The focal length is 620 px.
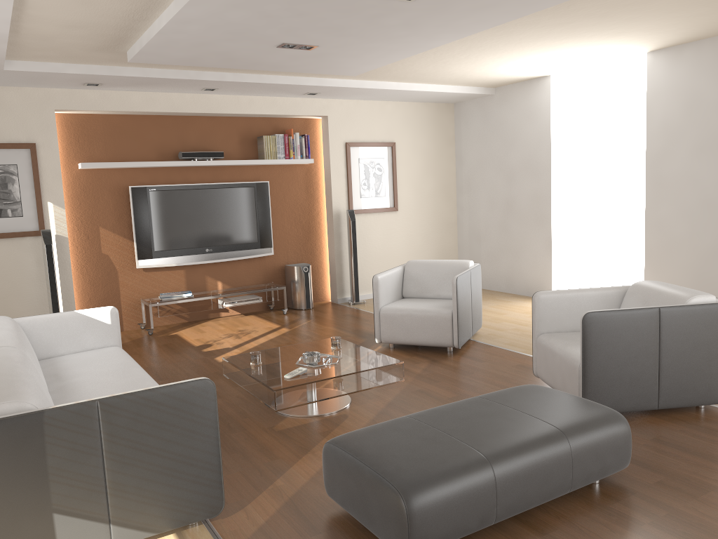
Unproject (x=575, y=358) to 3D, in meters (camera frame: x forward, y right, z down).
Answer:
(3.66, 1.27, 0.53)

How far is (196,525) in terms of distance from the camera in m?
2.69

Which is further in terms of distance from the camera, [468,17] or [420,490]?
[468,17]

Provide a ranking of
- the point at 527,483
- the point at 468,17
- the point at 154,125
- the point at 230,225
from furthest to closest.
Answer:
the point at 230,225 → the point at 154,125 → the point at 468,17 → the point at 527,483

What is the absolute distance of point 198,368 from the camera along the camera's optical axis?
16.9 ft

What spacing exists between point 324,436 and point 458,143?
5.82 meters

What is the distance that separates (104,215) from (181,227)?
800 millimetres

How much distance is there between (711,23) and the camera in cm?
498

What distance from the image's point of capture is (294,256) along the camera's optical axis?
774 centimetres

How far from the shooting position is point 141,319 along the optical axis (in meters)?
6.85

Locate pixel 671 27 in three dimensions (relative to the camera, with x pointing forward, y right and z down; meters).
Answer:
(5.06, 2.54, -1.97)

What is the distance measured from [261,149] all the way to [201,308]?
1.97 m

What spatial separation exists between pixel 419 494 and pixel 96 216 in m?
5.38

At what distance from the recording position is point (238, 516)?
275 cm

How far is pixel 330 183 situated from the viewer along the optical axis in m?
7.66

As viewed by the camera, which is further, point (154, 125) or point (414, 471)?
point (154, 125)

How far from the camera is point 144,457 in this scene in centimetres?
247

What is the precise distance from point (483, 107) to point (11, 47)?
17.7 ft

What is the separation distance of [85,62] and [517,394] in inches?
177

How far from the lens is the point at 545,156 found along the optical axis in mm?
7232

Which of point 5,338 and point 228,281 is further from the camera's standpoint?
point 228,281

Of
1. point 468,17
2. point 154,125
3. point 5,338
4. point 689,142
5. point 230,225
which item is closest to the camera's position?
point 5,338

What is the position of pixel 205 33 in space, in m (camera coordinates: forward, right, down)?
(4.24, -1.05, -1.61)
